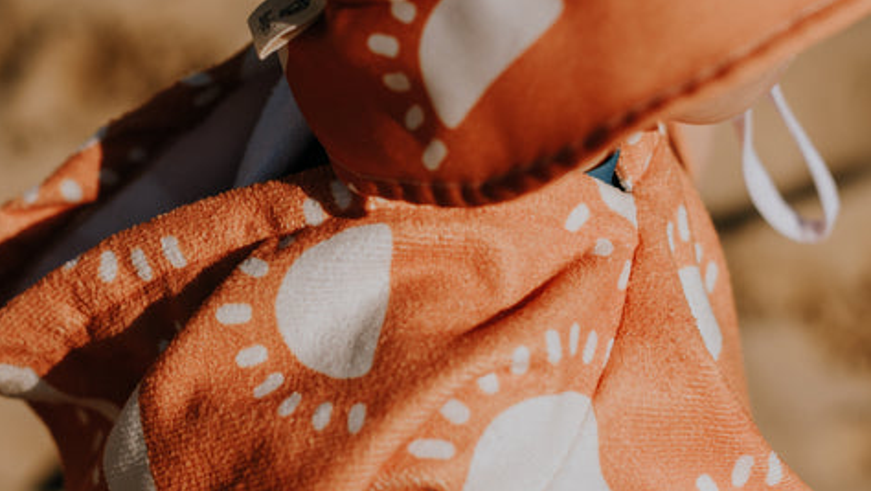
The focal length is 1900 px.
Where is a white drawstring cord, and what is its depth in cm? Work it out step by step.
Position in the image: (770, 190)
Opposite edges: (750, 109), (814, 239)
Size in pixels = √((814 − 750)² + (239 − 109)²) = 145 px
Physical size ≈ 4.3 cm
Depth = focal length × physical size / size in pixels = 1900 × 4.3 / 145 = 56.3 cm
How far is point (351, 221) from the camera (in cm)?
47.4
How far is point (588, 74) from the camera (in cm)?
42.9
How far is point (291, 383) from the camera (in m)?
0.464
